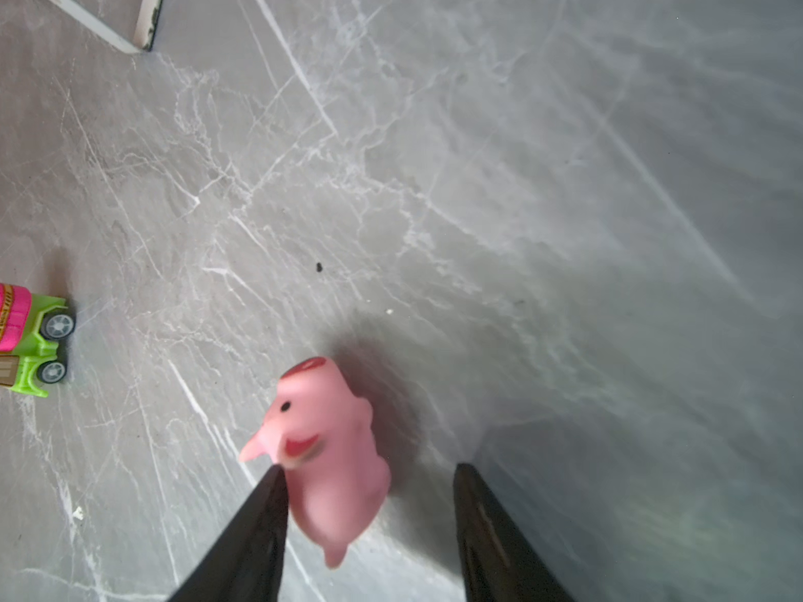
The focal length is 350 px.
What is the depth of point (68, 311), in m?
0.18
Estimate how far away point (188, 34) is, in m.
0.16
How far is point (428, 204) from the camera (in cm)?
11.2
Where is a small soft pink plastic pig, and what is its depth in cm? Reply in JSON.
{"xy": [313, 436], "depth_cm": 8.8}
